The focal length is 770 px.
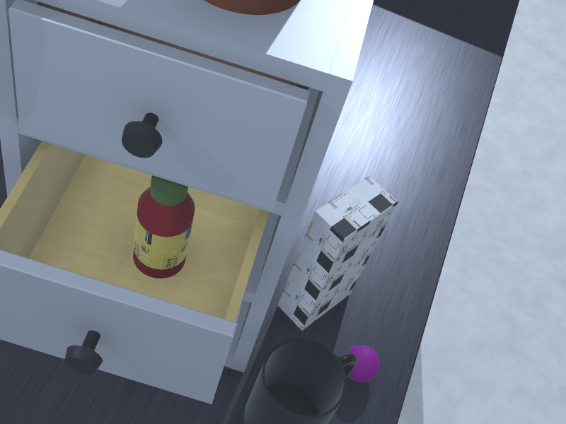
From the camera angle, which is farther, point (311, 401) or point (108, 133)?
point (311, 401)

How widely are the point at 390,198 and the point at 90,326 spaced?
0.33 meters

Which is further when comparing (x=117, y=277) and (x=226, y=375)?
(x=226, y=375)

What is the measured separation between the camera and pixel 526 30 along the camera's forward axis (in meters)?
2.60

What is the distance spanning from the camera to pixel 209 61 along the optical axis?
498 millimetres

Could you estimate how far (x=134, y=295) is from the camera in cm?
53.7

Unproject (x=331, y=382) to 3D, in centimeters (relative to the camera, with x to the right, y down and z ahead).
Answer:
(4.8, 16.9, 75.5)

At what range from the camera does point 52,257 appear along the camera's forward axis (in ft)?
2.21

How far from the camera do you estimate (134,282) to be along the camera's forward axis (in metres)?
0.68

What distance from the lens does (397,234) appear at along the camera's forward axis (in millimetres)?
974

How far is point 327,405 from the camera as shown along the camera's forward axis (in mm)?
770

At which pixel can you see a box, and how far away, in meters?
(335, 251), 0.739 meters

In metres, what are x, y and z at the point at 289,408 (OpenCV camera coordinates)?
(0.007, 0.204, 0.796)

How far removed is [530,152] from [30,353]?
1.77 m

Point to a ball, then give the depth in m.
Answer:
[364, 364], 0.807 m

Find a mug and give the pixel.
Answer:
(299,384)

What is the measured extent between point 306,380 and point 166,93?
1.284ft

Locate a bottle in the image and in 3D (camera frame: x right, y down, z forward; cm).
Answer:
(163, 228), at (-9.8, 1.4, 62.4)

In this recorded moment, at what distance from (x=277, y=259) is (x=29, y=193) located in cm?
21.0

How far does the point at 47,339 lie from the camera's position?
601 mm

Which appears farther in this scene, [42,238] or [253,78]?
[42,238]
